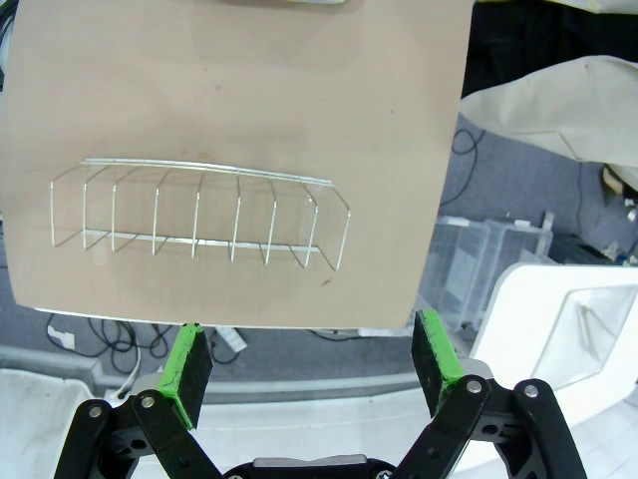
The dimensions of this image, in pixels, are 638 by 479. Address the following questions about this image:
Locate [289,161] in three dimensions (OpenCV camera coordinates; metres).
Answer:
(-0.035, -0.100, 0.414)

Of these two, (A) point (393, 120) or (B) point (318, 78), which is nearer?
(B) point (318, 78)

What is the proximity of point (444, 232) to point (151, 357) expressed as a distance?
54.12 inches

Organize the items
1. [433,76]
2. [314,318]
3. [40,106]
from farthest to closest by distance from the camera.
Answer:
[314,318] → [433,76] → [40,106]

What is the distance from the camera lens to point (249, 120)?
1.268 feet

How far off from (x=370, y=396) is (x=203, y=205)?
1560 millimetres

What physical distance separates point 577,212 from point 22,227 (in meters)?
2.257

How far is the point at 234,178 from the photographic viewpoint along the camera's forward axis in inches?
15.96

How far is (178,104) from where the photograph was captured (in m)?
0.361

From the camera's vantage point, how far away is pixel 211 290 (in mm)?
446

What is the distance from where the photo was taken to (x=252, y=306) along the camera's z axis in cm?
46.7

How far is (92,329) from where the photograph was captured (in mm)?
1316

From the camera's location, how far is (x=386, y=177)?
0.447 m

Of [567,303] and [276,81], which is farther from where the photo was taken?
[567,303]

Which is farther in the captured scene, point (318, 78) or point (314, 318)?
point (314, 318)

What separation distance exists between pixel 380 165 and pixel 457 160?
1115mm

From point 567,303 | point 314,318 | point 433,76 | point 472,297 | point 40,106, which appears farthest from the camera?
point 472,297

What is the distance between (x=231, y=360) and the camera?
1531mm

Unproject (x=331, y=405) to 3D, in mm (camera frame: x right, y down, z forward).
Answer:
(57, 750, 1611)

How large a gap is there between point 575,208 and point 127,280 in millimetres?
2088

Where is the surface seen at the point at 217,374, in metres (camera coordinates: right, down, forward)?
(-0.462, 0.580, 1.540)

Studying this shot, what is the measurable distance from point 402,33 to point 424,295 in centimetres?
135.9

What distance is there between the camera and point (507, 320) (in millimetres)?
604
